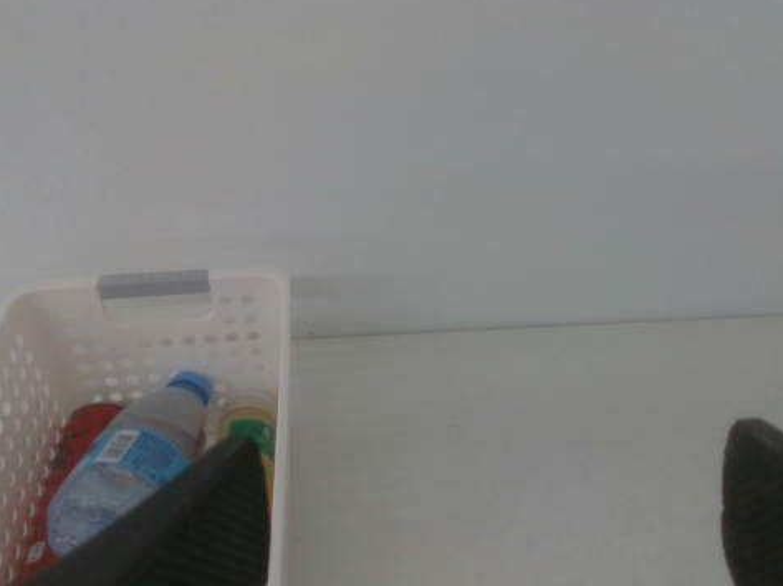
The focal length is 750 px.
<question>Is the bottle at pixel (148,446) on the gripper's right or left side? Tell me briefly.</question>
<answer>From what I can see, left.</answer>
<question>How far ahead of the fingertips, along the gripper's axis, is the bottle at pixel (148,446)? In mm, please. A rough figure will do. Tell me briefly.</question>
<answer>Something like 288 millimetres.</answer>
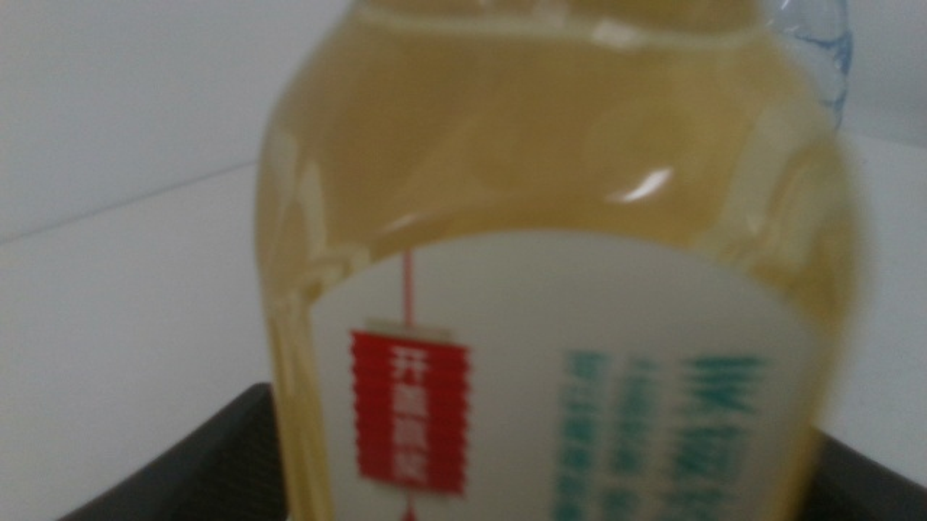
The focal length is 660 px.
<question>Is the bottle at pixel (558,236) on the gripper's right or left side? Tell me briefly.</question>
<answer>From what I can see, right.</answer>
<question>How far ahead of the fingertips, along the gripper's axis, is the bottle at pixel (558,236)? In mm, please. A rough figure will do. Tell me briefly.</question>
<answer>Something like 196 millimetres.</answer>
